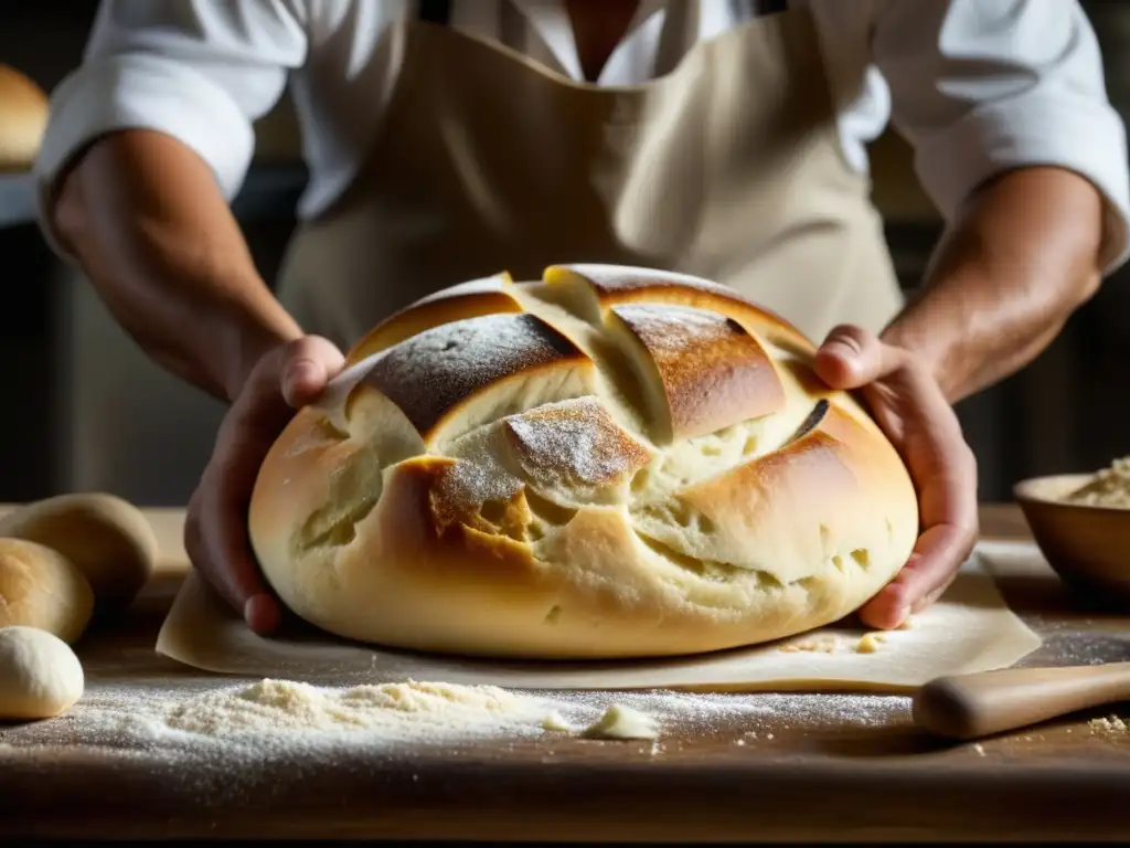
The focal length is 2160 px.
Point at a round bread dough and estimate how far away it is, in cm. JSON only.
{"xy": [578, 477], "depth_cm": 110.5}
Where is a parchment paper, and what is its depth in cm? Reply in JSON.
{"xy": [760, 667], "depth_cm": 110.7}
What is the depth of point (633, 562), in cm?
109.4
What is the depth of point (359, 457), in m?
1.149
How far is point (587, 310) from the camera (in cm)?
121.6
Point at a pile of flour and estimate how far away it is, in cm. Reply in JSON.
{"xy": [351, 710], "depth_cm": 101.5}
